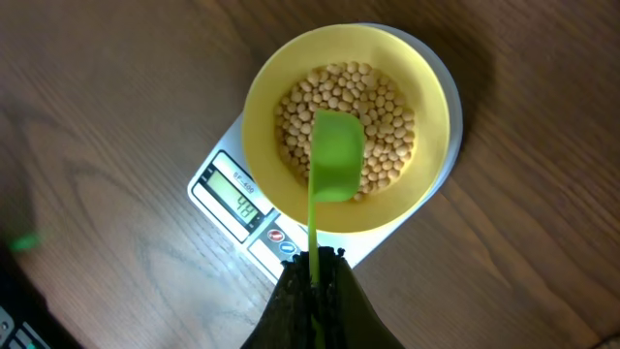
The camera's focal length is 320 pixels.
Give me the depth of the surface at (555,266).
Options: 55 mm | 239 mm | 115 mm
239 mm
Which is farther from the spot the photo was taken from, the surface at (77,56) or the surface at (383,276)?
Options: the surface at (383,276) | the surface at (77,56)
the surface at (77,56)
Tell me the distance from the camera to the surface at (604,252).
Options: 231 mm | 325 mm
231 mm
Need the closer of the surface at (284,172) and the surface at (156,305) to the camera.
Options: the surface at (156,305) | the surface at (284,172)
the surface at (284,172)
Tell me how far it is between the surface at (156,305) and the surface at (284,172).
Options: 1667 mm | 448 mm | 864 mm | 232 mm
232 mm
